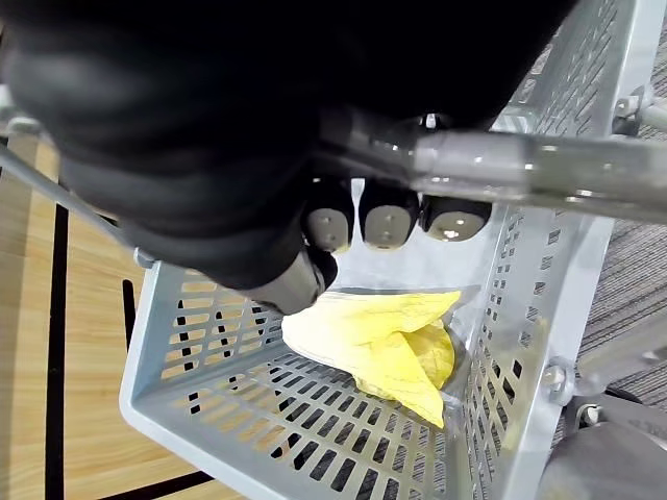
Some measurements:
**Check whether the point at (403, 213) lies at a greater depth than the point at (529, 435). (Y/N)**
N

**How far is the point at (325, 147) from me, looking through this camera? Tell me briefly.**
Around 6.4 centimetres.

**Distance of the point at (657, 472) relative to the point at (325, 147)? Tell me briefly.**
Somewhere around 21.5 centimetres.

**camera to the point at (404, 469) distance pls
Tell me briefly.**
About 23.9 centimetres from the camera.

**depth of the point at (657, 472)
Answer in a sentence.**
I'd say 14.3 centimetres.

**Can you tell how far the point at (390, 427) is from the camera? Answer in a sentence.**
It's about 27.4 centimetres away.

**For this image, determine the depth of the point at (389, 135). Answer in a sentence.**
I'd say 6.4 centimetres.

